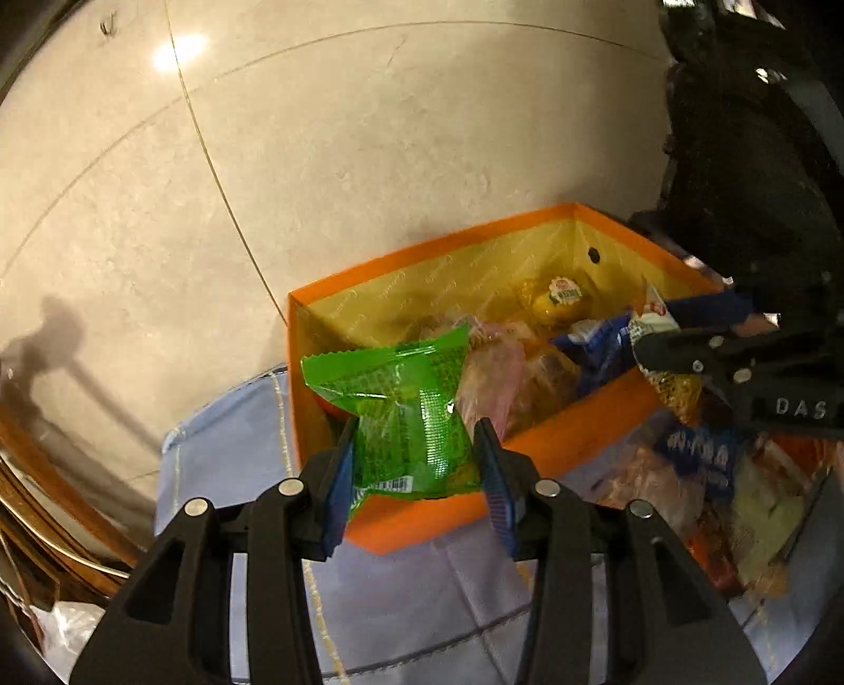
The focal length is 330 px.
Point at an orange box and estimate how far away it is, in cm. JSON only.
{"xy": [376, 303], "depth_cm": 31.8}
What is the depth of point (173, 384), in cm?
32.4
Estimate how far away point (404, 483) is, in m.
0.10
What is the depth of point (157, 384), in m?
0.32
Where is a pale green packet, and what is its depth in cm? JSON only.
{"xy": [411, 438], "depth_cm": 10.8}
